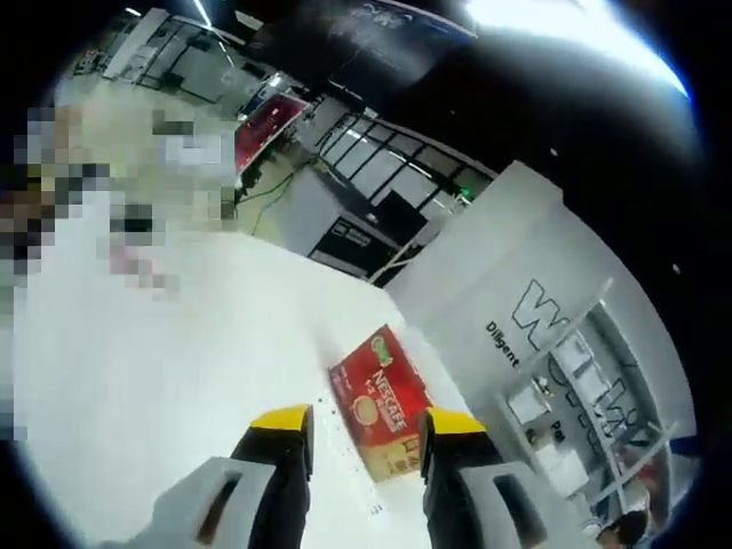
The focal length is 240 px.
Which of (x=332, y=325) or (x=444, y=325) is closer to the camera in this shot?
(x=332, y=325)

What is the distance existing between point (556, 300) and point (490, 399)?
3.912 ft

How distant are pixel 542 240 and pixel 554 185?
679 mm

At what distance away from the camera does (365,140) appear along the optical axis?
4713 mm

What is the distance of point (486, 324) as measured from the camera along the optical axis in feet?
7.543

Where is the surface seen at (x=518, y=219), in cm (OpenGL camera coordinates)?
(160.4, 80.1, -211.5)

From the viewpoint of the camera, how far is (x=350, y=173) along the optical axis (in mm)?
4793

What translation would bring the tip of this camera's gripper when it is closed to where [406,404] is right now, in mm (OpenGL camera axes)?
(50, -114, -217)

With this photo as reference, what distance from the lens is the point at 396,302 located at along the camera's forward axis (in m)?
2.841

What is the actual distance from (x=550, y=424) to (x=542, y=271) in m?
1.551

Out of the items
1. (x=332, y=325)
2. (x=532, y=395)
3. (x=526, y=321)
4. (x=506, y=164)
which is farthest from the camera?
(x=506, y=164)

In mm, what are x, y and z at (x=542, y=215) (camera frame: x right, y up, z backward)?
(1842, 831, -1955)

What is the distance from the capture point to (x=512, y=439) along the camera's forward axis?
175.3 centimetres

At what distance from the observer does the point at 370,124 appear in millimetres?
4716

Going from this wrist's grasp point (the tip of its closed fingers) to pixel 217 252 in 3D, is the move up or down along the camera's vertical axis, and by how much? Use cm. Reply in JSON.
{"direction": "up", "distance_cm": 15.1}

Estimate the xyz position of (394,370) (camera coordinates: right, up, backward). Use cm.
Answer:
(4.3, -12.2, -37.6)

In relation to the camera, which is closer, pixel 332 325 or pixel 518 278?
pixel 332 325

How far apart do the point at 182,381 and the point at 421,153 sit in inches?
184.86

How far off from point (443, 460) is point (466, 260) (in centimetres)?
260.3

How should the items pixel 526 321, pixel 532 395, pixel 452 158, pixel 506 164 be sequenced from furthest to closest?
pixel 452 158
pixel 506 164
pixel 526 321
pixel 532 395

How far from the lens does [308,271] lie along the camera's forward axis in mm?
720

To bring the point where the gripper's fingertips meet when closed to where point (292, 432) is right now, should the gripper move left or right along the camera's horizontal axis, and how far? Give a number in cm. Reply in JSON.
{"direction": "left", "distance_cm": 4.0}

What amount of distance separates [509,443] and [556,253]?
1.982 meters

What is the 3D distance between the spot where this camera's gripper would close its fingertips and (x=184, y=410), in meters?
0.271

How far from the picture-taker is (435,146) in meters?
3.650

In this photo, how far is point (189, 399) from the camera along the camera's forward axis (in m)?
0.230
